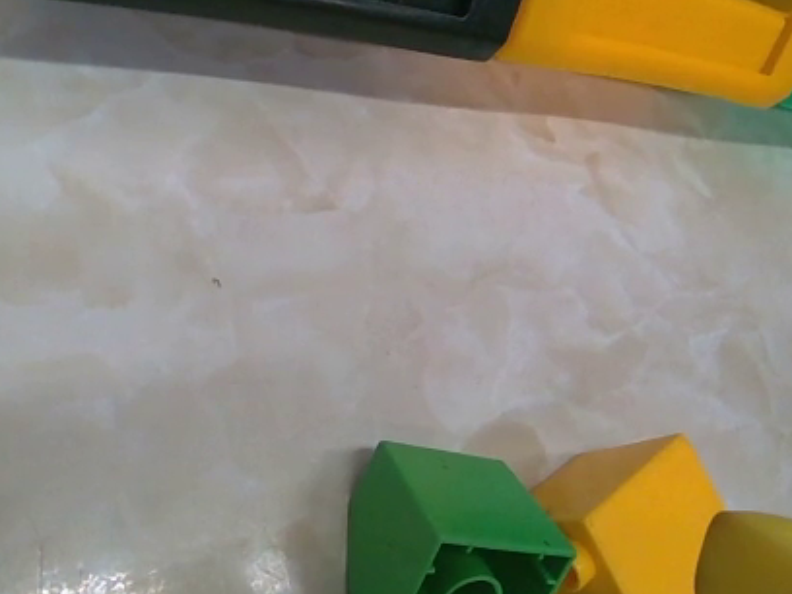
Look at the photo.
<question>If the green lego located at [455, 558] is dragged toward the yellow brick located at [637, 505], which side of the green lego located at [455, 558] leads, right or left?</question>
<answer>right</answer>
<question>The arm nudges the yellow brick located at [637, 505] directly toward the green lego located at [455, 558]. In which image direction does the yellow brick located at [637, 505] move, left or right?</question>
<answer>left</answer>
